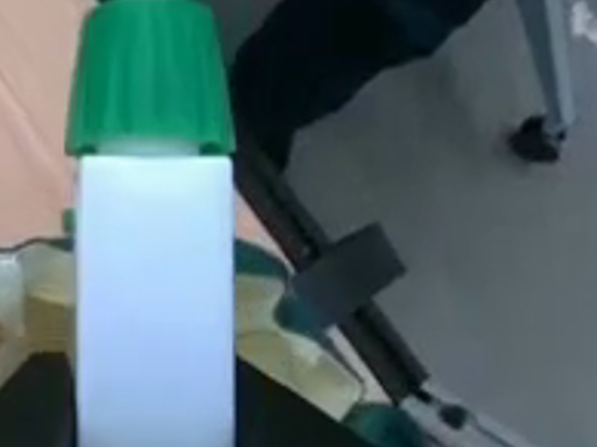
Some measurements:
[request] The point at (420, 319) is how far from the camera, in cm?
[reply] 145.2 centimeters
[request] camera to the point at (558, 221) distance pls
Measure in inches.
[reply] 62.7 inches
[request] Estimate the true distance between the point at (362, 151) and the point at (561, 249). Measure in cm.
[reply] 33.1 centimeters
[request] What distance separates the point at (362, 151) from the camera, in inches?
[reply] 58.6 inches
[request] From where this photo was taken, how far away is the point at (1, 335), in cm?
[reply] 22.5 centimeters
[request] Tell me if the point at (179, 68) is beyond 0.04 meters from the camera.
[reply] yes
